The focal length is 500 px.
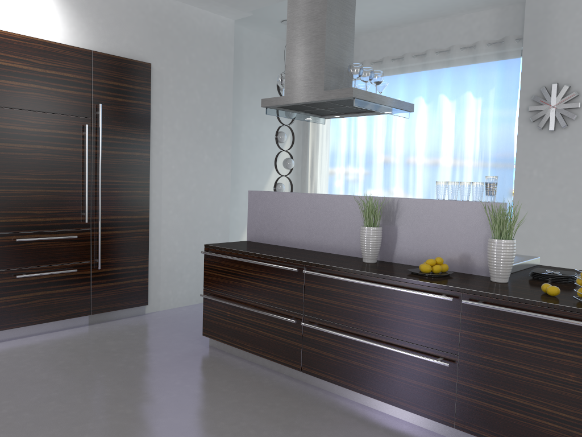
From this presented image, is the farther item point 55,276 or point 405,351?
point 55,276

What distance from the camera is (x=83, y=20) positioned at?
14.7ft

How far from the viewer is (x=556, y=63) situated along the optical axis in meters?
5.35

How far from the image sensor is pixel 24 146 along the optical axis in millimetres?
4134

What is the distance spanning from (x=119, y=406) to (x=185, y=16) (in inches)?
154

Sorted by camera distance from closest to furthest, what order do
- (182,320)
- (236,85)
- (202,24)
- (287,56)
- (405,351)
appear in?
(405,351) → (287,56) → (182,320) → (202,24) → (236,85)

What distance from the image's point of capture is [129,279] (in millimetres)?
4927

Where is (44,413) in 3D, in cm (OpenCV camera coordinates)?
(-143, 113, 292)

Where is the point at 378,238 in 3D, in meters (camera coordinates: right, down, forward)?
(0.59, 0.14, 3.39)

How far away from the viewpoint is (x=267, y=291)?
365cm

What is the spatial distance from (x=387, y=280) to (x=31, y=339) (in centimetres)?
309

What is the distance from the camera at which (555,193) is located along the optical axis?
213 inches

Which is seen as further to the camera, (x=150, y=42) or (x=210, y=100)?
(x=210, y=100)

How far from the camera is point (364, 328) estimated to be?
10.1ft

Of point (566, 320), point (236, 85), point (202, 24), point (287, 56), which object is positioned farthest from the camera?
point (236, 85)

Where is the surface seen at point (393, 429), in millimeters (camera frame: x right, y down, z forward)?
(580, 1197, 2866)

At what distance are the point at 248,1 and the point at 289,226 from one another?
99.1 inches

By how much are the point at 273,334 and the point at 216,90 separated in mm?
3091

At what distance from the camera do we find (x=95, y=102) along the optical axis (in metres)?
4.55

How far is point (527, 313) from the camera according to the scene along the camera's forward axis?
2391 millimetres

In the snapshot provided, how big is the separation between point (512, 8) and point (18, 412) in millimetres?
6138

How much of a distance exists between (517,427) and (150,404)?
6.78 feet
